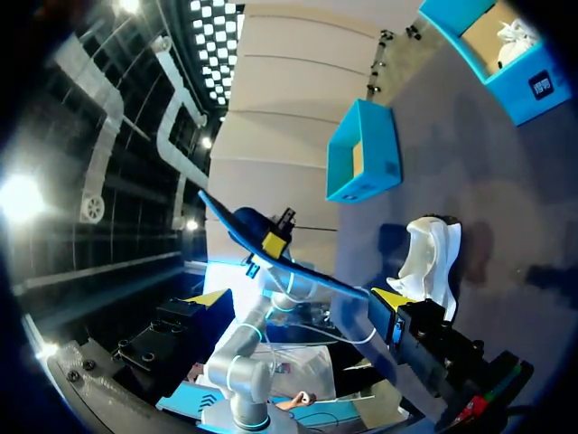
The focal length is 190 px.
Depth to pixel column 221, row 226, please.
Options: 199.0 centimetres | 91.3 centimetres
199.0 centimetres
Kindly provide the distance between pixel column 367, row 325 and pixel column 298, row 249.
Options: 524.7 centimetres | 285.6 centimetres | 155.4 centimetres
155.4 centimetres
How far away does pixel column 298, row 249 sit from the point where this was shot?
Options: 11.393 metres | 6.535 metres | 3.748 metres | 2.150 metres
2.150 metres
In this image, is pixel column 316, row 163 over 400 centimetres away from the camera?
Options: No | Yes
No
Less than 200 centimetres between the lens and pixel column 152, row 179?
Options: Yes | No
No
